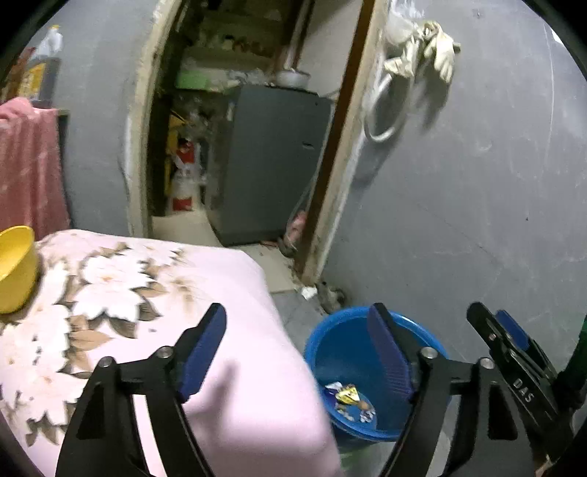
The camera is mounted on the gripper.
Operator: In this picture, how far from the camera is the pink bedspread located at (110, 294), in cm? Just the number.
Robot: 17.5
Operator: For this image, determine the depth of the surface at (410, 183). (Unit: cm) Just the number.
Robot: 66.5
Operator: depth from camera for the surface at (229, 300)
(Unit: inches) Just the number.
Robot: 9.0
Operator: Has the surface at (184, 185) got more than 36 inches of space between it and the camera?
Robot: yes
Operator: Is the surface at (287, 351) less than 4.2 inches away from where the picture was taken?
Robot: no
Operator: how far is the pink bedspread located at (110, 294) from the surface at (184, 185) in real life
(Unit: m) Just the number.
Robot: 1.368
